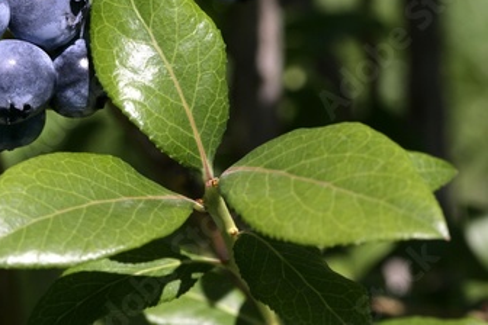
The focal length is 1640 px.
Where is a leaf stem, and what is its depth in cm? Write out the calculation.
Pixel: (221, 216)
Edges: (209, 179), (231, 260)
Apparent size = √((231 - 209)² + (260 - 179)²) = 84 px
Actual size ≈ 1.4 cm
Depth = focal length · actual size / apparent size = 1640 · 1.4 / 84 = 27.3 cm
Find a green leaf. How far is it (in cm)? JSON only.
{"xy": [67, 214], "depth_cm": 26.0}
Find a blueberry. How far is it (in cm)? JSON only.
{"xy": [7, 81], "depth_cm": 26.6}
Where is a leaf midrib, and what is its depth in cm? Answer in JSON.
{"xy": [172, 74], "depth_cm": 28.0}
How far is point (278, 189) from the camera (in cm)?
26.2
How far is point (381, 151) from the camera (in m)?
0.26
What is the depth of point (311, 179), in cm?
26.0
